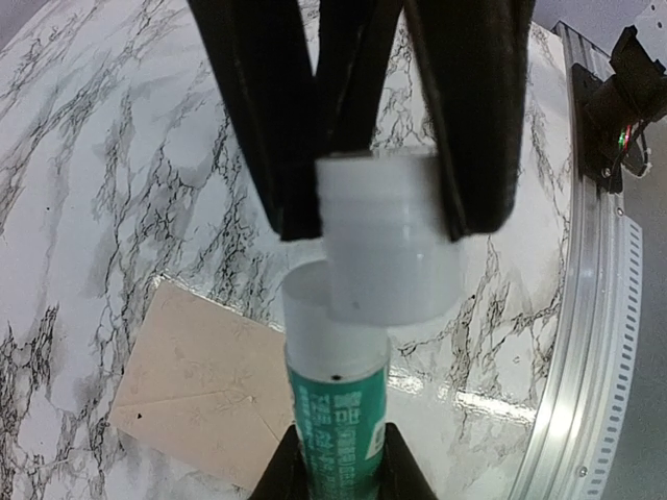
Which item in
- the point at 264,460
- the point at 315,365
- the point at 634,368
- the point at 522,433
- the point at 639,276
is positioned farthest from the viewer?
the point at 639,276

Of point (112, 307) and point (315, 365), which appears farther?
point (112, 307)

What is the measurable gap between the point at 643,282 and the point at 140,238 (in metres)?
0.49

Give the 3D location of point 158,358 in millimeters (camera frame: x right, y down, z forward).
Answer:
(-122, 68, 209)

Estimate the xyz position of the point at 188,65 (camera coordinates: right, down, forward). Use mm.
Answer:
(-141, -178, 273)

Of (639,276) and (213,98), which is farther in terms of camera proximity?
(639,276)

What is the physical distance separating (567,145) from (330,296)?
0.39m

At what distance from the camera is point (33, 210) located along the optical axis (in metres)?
0.22

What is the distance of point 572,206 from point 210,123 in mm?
343

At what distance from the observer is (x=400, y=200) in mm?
37

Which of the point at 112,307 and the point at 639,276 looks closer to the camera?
the point at 112,307

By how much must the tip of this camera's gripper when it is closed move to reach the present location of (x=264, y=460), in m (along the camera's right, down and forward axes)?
(-0.051, 0.081, 0.108)

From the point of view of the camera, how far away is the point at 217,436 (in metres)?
0.20

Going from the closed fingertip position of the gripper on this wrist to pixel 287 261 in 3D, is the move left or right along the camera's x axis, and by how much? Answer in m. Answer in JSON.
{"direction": "left", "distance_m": 0.037}

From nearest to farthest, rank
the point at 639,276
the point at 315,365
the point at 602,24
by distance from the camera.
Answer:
the point at 315,365, the point at 639,276, the point at 602,24

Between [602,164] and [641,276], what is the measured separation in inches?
5.29

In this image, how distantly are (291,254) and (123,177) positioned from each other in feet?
0.49

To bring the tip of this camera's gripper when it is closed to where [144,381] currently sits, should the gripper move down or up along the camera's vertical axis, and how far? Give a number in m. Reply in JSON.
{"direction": "down", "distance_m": 0.031}

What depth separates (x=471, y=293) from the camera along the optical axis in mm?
254

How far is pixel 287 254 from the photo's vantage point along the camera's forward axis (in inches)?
9.50

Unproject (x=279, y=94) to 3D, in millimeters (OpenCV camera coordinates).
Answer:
(-8, -21, 41)

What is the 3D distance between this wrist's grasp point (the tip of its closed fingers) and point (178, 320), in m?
0.17

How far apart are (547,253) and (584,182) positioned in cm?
11.2

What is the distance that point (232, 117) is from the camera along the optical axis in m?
0.04

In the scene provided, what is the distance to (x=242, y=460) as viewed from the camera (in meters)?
0.20

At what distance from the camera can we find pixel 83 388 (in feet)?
0.64

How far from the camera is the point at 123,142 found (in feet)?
0.80
